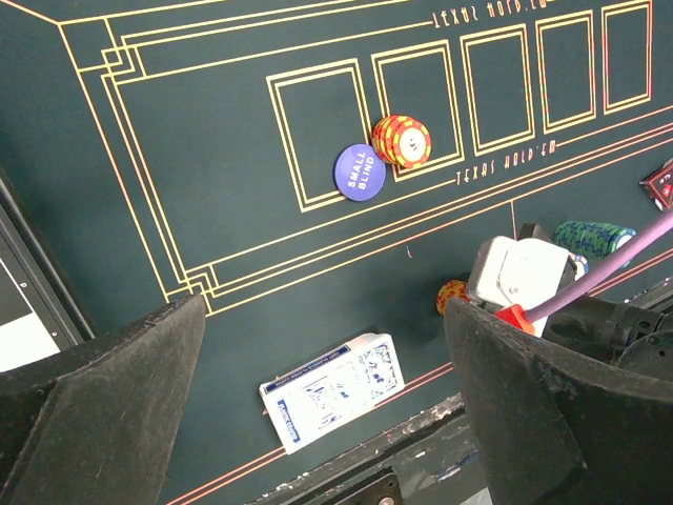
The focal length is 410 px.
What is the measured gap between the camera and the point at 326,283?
366 mm

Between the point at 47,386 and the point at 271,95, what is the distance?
0.932ft

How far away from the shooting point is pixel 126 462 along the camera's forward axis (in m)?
0.095

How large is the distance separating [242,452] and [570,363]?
348 mm

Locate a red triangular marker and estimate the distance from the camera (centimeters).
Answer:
[661,184], 50.4 centimeters

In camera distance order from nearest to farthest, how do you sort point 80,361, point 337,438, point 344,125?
point 80,361, point 344,125, point 337,438

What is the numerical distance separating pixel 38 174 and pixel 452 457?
49.6cm

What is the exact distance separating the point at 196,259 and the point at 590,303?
291 mm

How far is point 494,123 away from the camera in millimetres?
399

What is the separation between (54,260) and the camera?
278 mm

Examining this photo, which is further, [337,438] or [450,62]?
[337,438]

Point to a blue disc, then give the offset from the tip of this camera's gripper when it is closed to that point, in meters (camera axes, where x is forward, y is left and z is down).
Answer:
(358, 169), offset (0.201, -0.027, -0.091)

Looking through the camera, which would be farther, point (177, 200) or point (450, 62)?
point (450, 62)

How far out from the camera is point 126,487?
9.5cm

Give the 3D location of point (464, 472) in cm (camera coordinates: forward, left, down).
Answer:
(49.4, -16.4, 26.3)

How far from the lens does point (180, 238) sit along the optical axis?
0.310 m

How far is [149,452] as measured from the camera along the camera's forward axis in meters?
0.107

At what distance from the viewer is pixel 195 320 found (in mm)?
140

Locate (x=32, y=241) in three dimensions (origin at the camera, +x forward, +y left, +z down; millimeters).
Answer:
(264, 193, -9)
